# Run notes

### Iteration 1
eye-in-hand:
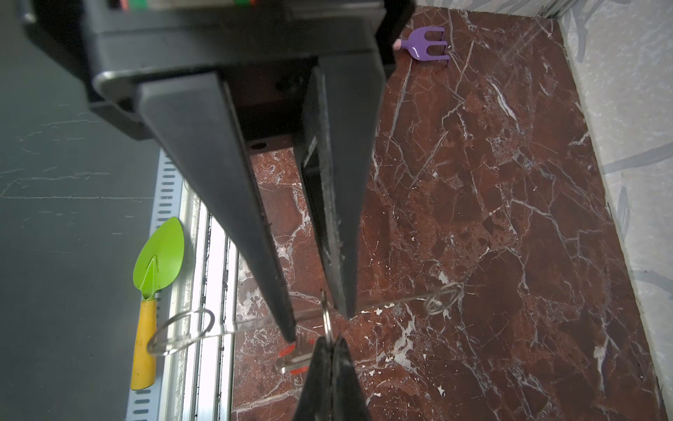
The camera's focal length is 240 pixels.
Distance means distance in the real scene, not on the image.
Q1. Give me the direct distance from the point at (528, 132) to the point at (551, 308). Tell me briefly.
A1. Roughly 318 mm.

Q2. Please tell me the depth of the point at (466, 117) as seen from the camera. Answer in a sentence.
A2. That's 473 mm.

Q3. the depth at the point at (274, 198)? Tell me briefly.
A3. About 396 mm from the camera.


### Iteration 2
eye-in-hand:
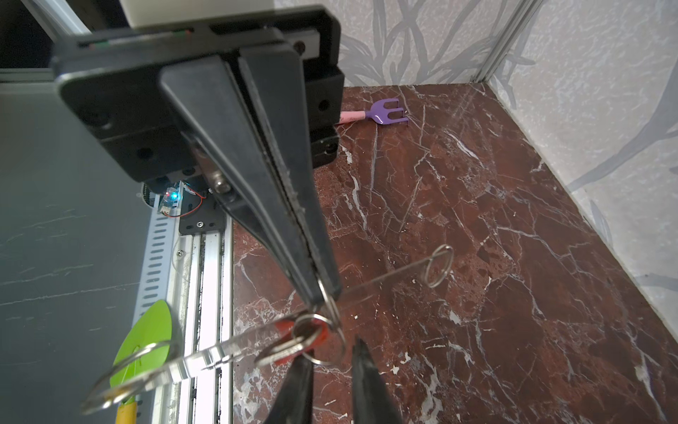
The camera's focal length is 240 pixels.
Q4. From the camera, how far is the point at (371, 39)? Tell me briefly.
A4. Close to 603 mm.


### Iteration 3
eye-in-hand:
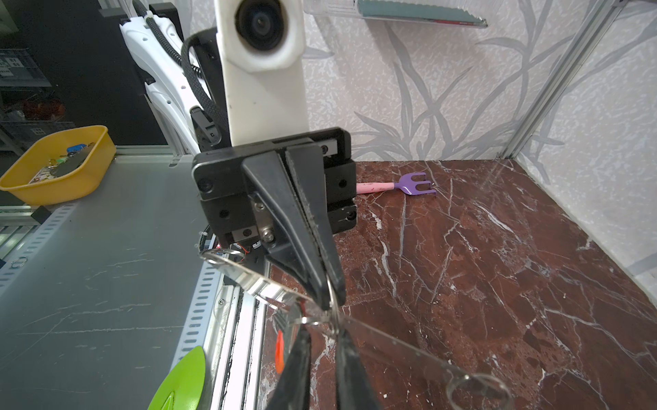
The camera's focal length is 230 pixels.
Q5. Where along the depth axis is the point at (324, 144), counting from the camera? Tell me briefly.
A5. About 157 mm from the camera.

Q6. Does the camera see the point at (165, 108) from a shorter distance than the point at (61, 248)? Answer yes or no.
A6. yes


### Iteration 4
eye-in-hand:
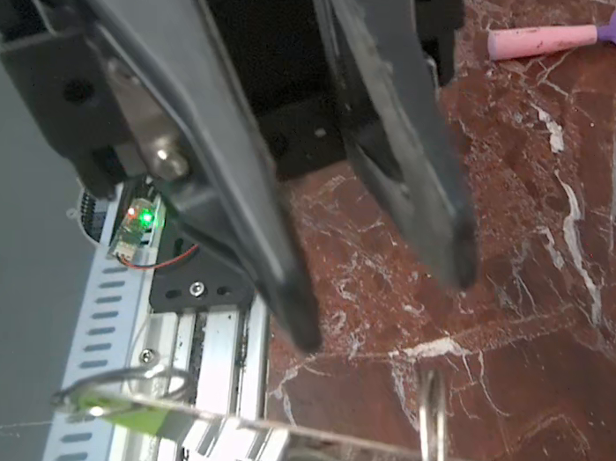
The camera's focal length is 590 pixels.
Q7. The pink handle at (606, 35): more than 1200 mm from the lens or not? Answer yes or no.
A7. no

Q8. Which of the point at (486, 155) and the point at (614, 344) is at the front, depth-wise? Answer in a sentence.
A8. Pretty sure it's the point at (614, 344).

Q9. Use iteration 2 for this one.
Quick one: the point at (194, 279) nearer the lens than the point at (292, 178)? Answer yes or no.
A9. no

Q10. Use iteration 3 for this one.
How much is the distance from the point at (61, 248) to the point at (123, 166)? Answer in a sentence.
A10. My estimate is 252 mm.

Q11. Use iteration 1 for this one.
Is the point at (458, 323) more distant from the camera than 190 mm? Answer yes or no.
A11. yes

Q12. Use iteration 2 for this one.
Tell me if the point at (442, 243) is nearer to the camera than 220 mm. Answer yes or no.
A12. no

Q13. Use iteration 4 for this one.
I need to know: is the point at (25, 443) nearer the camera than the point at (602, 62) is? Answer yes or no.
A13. yes

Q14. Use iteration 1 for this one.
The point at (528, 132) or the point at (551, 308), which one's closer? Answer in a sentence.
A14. The point at (551, 308) is nearer the lens.

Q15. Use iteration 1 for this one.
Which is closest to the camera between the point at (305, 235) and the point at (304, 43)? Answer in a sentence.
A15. That would be the point at (304, 43).

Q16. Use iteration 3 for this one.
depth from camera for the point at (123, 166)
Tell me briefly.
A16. Roughly 642 mm from the viewpoint.

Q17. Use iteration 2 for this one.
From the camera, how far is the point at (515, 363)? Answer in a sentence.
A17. Its depth is about 358 mm.

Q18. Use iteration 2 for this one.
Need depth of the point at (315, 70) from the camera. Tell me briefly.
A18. Depth: 115 mm.

